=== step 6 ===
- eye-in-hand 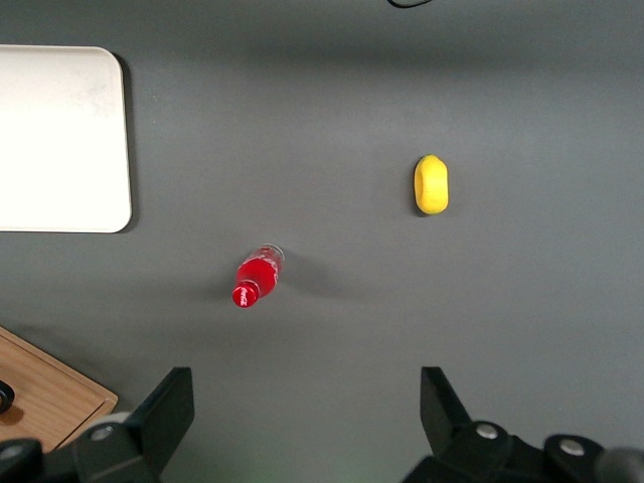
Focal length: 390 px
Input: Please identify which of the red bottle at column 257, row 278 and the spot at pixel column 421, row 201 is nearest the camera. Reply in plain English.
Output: It's the red bottle at column 257, row 278.
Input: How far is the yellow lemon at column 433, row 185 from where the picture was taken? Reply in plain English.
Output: 54.6 cm or so.
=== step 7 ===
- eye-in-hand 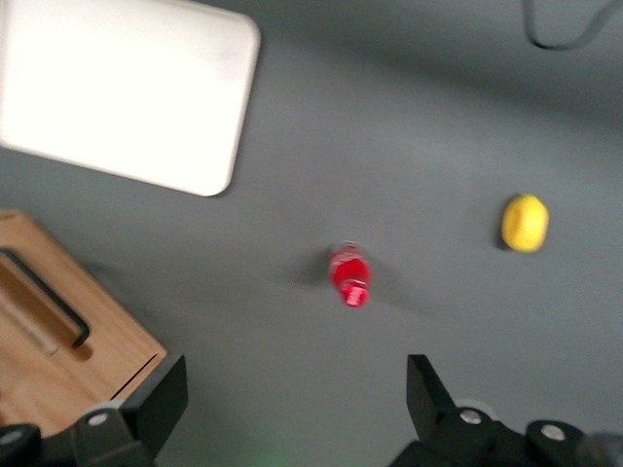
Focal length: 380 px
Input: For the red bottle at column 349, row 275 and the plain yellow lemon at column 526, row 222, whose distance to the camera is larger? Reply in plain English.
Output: The plain yellow lemon is further.
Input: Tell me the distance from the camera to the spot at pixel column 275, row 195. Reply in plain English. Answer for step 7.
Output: Approximately 59.2 cm.
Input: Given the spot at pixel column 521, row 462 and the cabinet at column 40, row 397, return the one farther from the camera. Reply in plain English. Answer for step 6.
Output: I think the cabinet at column 40, row 397.
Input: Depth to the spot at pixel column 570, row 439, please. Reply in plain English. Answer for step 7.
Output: Somewhere near 8.6 cm.
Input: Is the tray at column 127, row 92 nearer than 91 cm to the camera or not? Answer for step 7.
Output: Yes.
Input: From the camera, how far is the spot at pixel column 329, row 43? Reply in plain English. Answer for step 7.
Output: That's 54.9 cm.
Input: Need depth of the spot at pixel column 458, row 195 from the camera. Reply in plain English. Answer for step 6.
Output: Approximately 59.8 cm.
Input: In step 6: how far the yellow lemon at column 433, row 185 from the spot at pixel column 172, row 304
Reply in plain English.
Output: Estimated: 44.6 cm.
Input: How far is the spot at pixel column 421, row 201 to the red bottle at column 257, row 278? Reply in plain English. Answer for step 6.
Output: 26.2 cm or so.
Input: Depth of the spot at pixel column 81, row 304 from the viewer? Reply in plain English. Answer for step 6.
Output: That's 62.5 cm.
